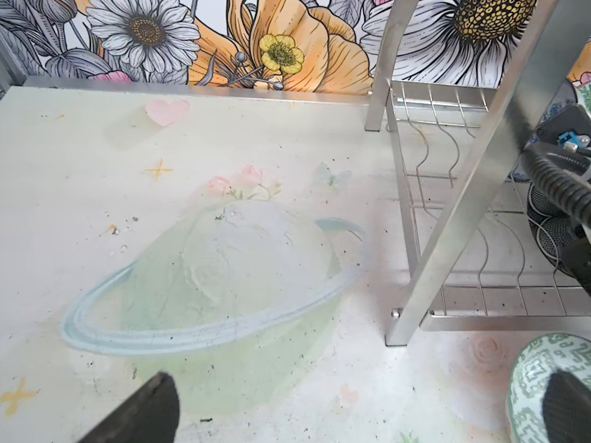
By my estimate, the spot at pixel x=149, y=222 is forty-two centimetres from the camera.
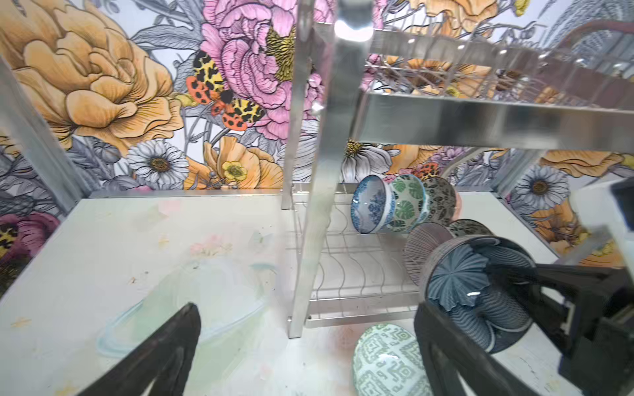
By my estimate, the spot at pixel x=61, y=174 is forty-eight centimetres from the camera.
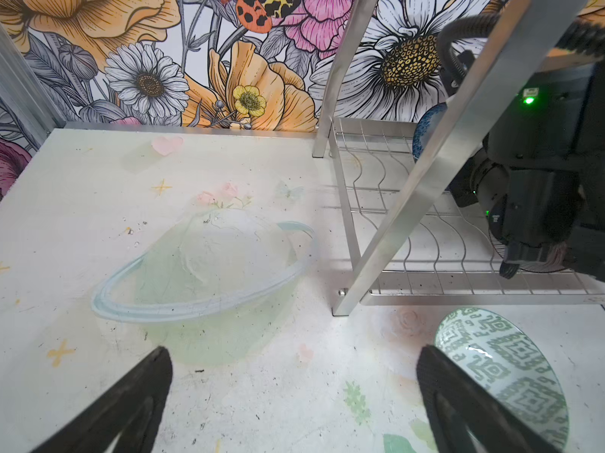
By my estimate, the spot at pixel x=403, y=414 is twenty-seven centimetres from the camera.
